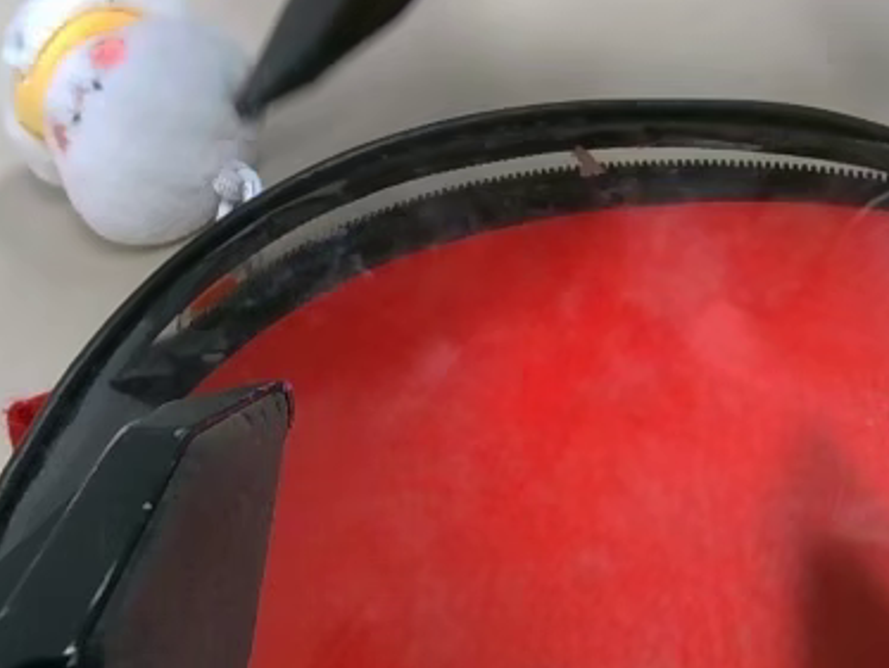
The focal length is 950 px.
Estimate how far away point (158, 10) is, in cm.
21.9
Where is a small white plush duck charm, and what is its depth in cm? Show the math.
Position in the image: (124, 82)
Endpoints: (57, 184), (209, 27)
Span in the image = √((209 − 57)² + (184 − 27)²) = 219 px
Actual span ≈ 4.9 cm
Depth = focal length × actual span ÷ span in the image = 950 × 4.9 ÷ 219 = 21.3 cm
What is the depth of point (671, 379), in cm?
13.1
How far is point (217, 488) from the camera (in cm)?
7.9
